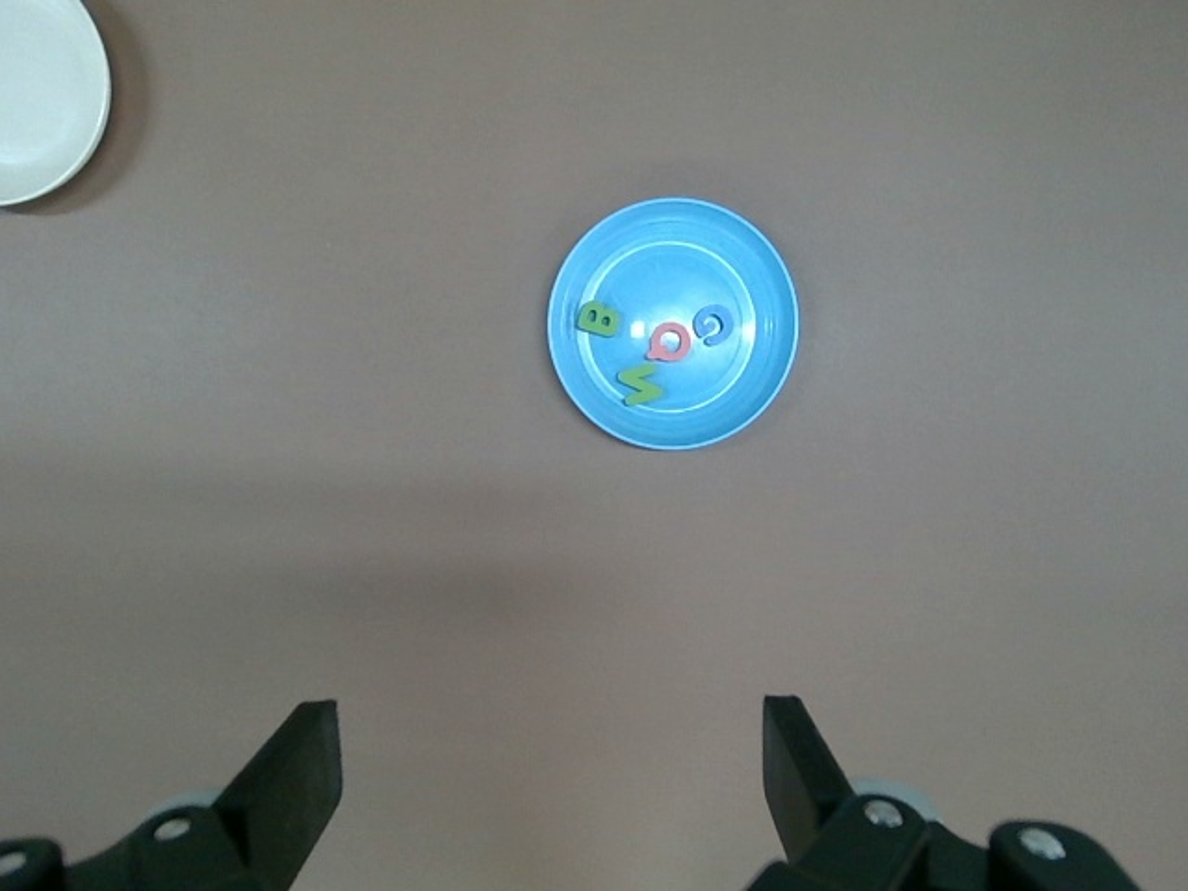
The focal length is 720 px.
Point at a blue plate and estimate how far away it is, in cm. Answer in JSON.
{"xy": [674, 323], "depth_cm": 58.4}
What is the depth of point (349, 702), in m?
0.623
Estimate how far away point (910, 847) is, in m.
0.096
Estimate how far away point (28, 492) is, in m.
0.615
